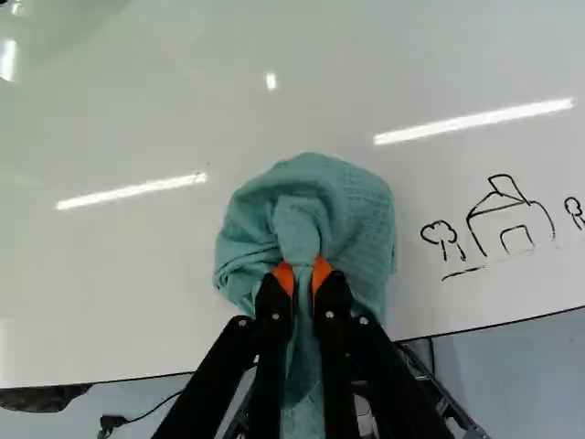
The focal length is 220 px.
(1) What's the straight distance from the green towel at pixel (362, 219) over to the surface at (477, 251)?
Solution: Estimated: 12.4 cm.
(2) Is the green towel at pixel (362, 219) farther from the camera than the black line drawing at pixel (512, 219), or is it the other way around?
Solution: The black line drawing lies farther out.
(3) Work out which of the surface at (249, 334) and the surface at (377, 290) is closer to the camera.
Solution: It looks like the surface at (249, 334) is nearer.
(4) Range to the surface at (538, 172)?
Solution: The camera is 20.5 cm from the surface at (538, 172).
(5) I'm trying to tell which is farther from the camera, the surface at (384, 127) or the surface at (343, 315).
Solution: That's the surface at (384, 127).
(6) How far apart are the black line drawing at pixel (512, 219) and the surface at (538, 172) in real space, point to point?
Solution: ~5.5 cm
